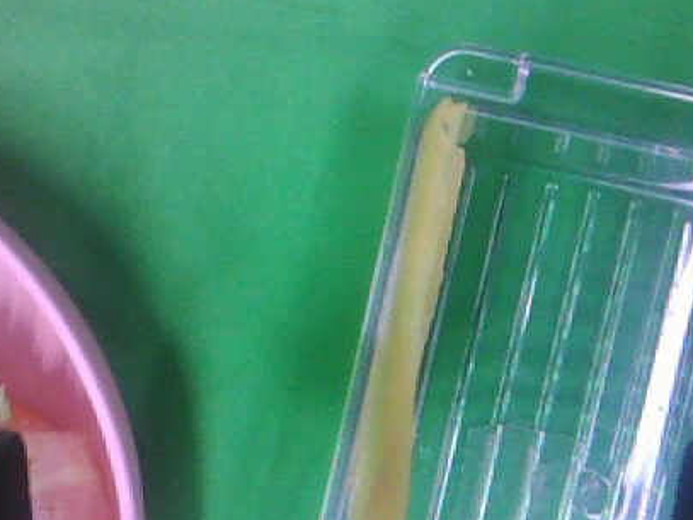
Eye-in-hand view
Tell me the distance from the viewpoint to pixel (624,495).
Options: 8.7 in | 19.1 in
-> 8.7 in
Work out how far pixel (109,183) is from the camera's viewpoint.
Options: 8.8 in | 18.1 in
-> 8.8 in
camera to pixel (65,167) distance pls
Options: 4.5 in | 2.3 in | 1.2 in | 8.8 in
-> 8.8 in
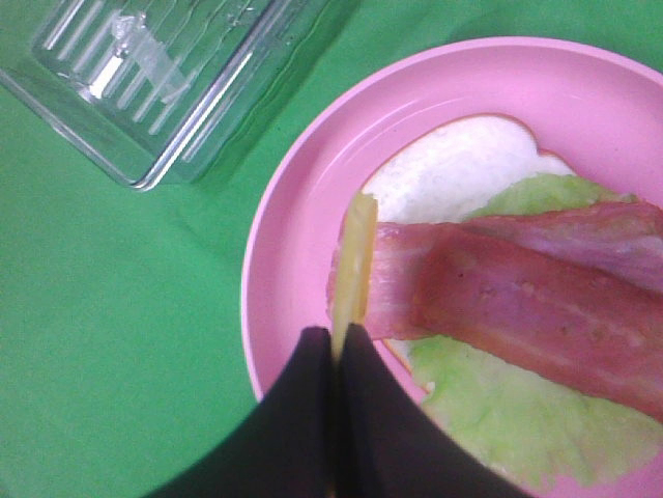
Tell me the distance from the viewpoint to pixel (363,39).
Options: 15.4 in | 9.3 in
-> 9.3 in
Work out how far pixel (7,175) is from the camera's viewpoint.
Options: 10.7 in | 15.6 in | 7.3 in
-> 10.7 in
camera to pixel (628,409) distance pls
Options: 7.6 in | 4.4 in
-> 7.6 in
